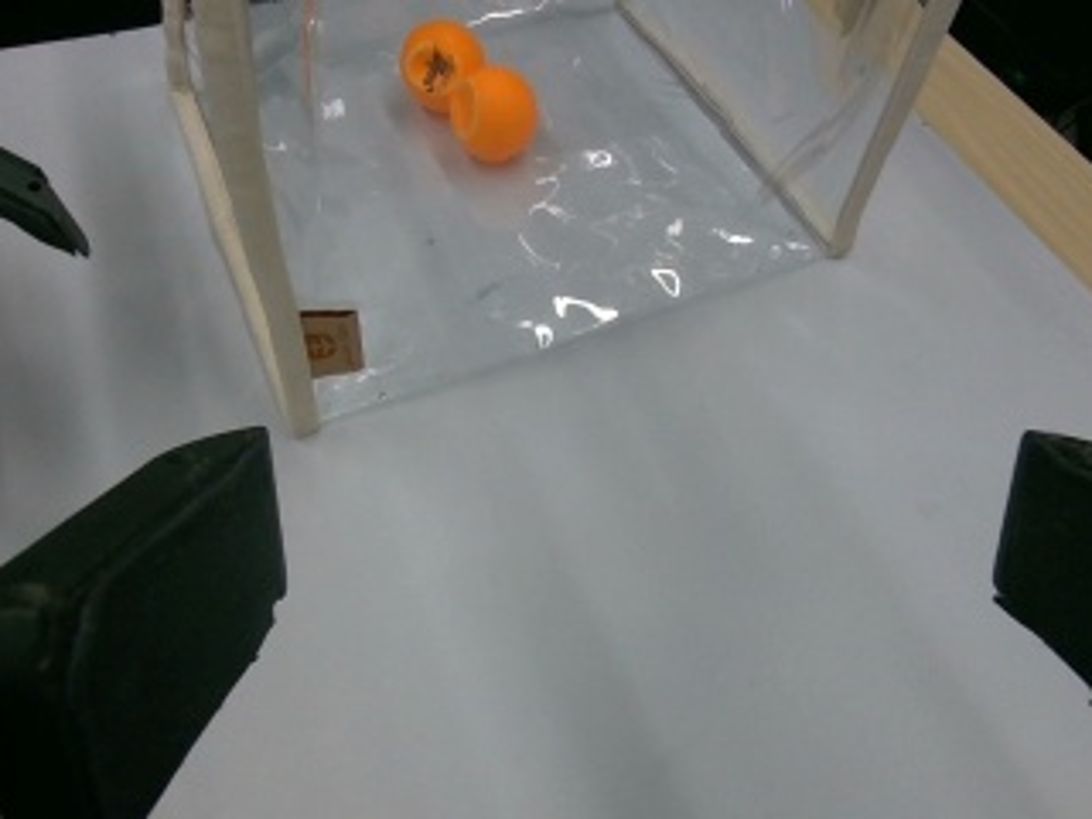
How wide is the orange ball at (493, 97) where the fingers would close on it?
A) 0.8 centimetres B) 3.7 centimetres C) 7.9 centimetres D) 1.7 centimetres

B

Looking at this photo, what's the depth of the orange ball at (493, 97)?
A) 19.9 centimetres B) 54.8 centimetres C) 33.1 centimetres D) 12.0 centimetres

C

